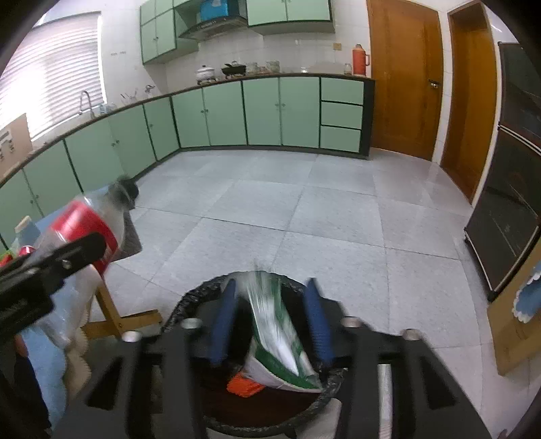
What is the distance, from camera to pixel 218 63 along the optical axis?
193.4 centimetres

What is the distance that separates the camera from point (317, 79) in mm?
1402

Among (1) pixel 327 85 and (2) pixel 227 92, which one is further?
(2) pixel 227 92

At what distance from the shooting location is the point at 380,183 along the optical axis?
1.38 metres

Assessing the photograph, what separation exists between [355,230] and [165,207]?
1.20 metres

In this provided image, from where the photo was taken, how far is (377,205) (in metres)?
1.16

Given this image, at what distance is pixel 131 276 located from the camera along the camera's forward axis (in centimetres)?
83.1

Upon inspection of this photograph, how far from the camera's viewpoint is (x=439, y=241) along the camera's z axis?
2.899 feet

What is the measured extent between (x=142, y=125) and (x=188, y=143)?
0.67 m

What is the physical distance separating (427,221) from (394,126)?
4.858ft

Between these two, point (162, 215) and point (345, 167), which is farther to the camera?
point (345, 167)

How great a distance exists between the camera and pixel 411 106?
5.349ft

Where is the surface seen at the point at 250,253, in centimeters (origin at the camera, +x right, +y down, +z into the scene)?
(-9.1, 10.3, 92.4)

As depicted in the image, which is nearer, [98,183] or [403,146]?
[98,183]

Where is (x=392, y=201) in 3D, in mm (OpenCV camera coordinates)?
(807, -193, 1199)

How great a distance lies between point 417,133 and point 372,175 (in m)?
1.17

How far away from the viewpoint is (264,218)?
112.0 cm

